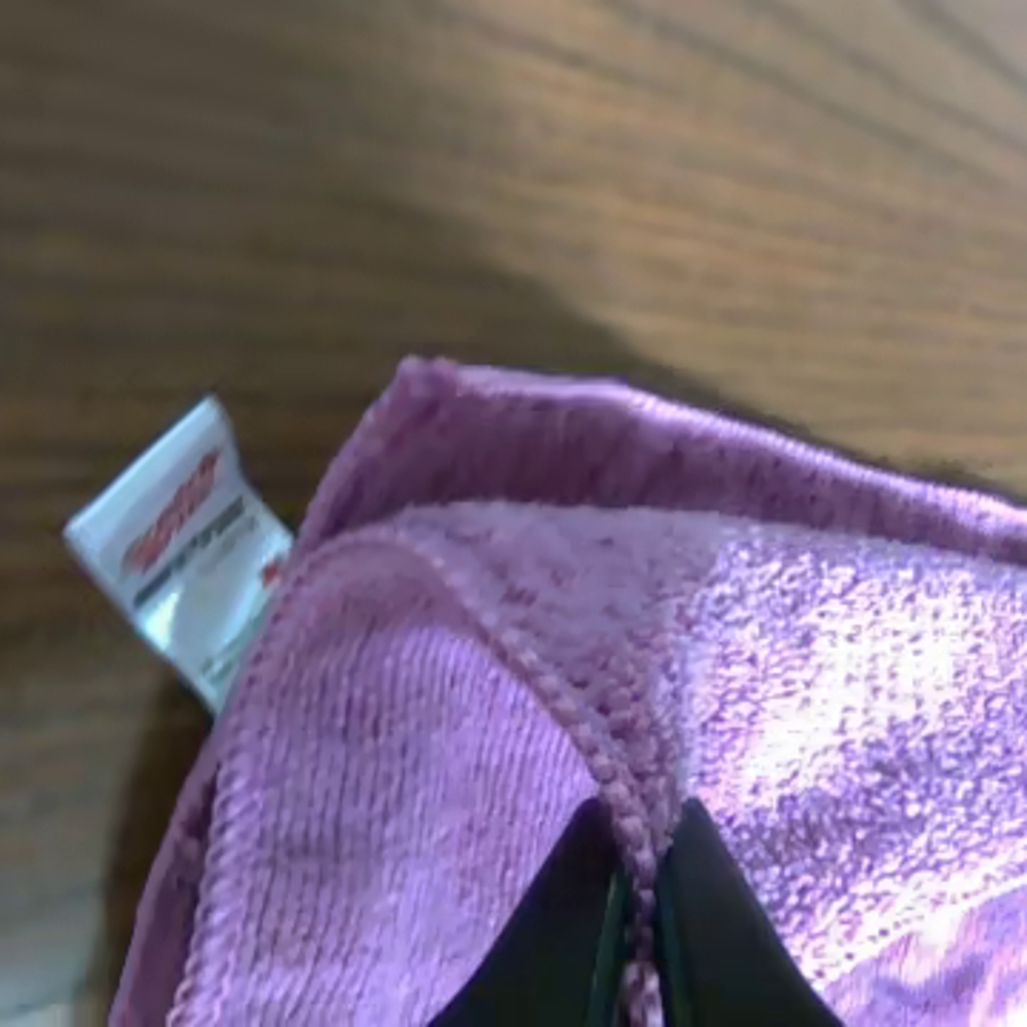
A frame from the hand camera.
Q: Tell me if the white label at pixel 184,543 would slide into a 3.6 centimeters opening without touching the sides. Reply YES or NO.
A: YES
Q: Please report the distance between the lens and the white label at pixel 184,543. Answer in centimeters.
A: It's about 11.6 centimeters away.
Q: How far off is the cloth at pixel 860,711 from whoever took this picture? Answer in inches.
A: That's 6.6 inches.
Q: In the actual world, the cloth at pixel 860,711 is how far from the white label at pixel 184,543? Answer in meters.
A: I get 0.115 meters.
